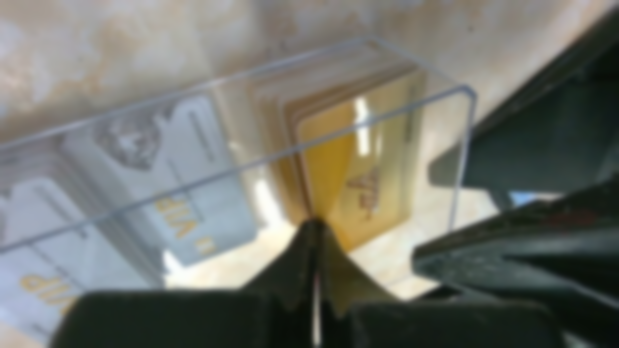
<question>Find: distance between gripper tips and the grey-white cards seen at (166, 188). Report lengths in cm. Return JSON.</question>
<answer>{"result_cm": 6.9}</answer>
